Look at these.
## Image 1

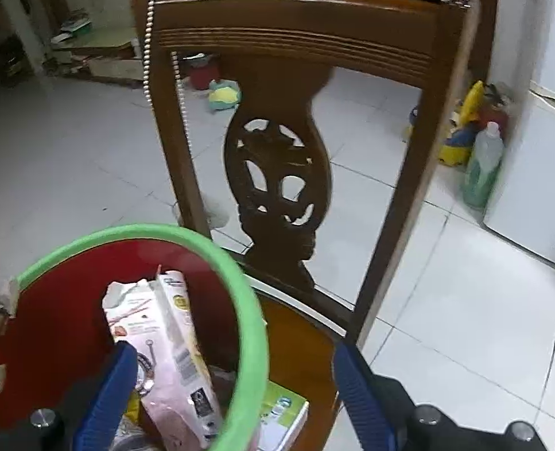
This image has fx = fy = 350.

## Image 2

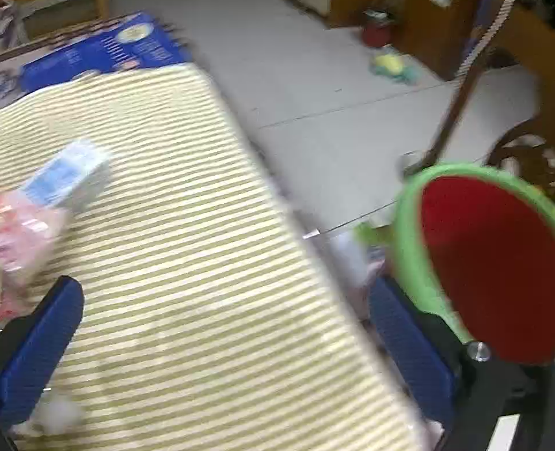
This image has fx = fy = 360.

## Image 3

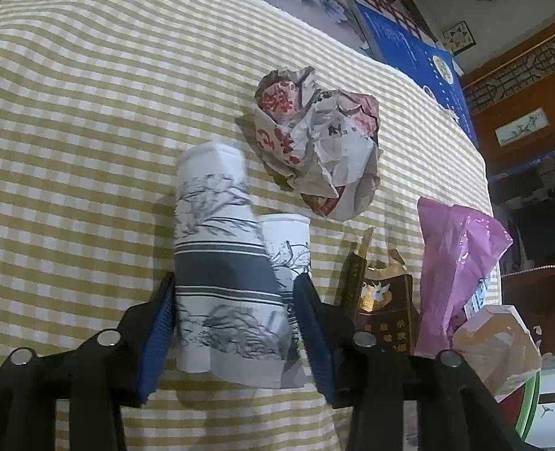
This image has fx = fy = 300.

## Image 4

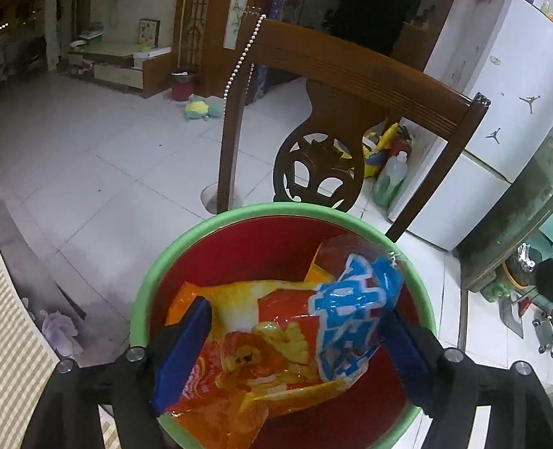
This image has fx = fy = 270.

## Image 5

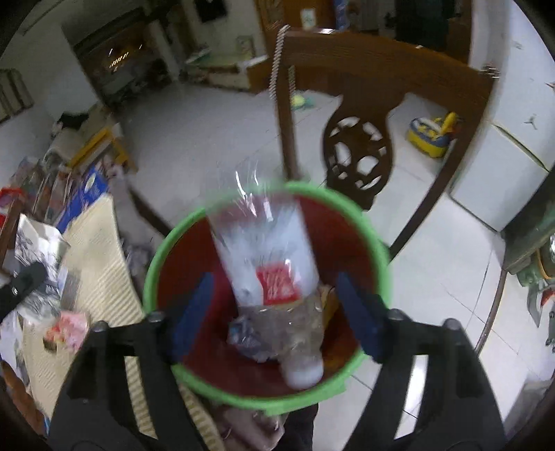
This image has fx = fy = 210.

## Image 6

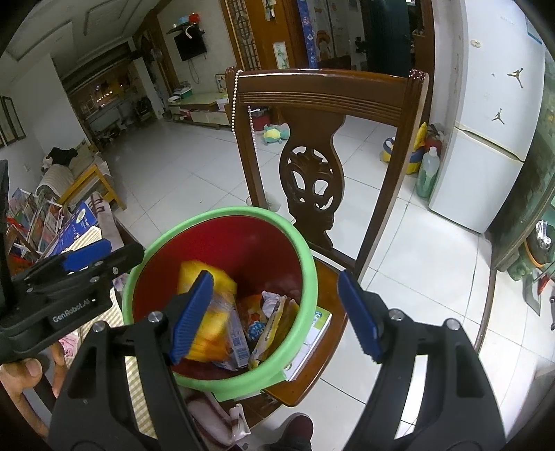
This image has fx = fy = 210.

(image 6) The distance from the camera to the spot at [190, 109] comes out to 2.7 m.
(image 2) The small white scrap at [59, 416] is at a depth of 0.2 m.
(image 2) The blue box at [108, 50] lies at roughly 0.5 m from the camera.
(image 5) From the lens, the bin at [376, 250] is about 0.2 m away.
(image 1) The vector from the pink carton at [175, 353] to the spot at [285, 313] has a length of 0.4 m.
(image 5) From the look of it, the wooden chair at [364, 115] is 0.3 m from the camera.
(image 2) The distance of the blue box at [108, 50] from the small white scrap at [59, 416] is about 0.5 m.
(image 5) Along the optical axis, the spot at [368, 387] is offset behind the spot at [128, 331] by 0.6 m.
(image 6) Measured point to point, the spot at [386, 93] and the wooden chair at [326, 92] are 0.1 m apart.
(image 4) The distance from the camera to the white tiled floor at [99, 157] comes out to 1.4 m.
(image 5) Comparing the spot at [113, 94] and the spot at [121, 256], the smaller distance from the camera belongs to the spot at [121, 256].
